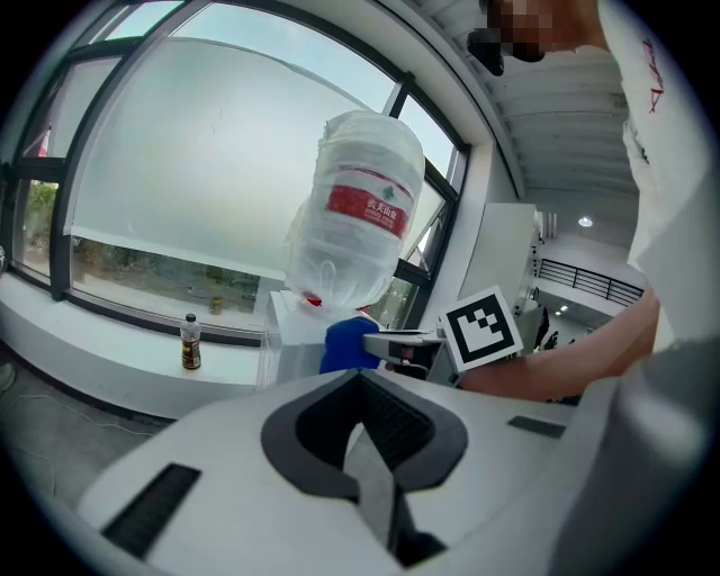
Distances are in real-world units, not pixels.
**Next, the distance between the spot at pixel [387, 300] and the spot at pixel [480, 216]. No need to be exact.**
Roughly 110 cm.

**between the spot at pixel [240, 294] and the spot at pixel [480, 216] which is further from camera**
The spot at pixel [480, 216] is further.

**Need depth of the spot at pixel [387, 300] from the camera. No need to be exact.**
155 cm from the camera.

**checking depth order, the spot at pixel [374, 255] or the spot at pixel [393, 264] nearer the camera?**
The spot at pixel [374, 255].

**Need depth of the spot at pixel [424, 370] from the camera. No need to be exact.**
That's 17 cm.

